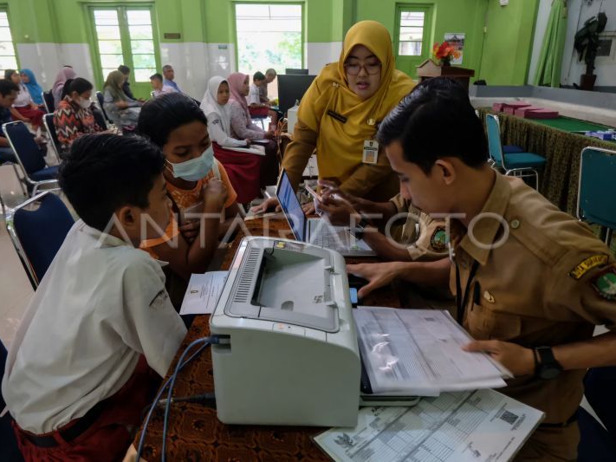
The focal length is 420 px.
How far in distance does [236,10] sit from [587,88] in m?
6.58

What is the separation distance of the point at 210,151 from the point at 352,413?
43.8 inches

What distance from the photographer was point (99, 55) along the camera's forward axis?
352 inches

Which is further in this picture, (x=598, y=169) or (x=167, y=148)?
(x=598, y=169)

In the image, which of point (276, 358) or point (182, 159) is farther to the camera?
point (182, 159)

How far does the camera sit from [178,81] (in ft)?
28.6

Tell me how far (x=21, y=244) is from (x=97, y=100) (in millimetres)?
6898

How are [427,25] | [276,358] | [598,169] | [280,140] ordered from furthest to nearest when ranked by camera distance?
[427,25]
[280,140]
[598,169]
[276,358]

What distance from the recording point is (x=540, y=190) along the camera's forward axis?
3.83m

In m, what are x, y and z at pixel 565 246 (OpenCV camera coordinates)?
(0.45, 0.03, 0.74)

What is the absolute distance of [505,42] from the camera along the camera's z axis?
285 inches

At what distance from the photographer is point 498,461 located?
62cm

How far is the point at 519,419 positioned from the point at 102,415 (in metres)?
0.83

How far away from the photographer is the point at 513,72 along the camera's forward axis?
702cm

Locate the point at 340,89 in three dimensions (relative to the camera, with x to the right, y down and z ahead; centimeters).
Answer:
(13, -59, 176)

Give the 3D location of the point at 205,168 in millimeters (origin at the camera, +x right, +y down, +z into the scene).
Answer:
(-367, -224, 1502)

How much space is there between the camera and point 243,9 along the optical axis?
28.4 feet

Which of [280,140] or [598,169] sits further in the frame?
[280,140]

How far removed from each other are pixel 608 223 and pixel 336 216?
6.29 ft

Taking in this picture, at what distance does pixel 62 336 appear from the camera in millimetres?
841

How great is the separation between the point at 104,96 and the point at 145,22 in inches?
142

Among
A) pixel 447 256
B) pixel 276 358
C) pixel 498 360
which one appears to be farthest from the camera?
pixel 447 256

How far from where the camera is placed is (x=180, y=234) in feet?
4.59
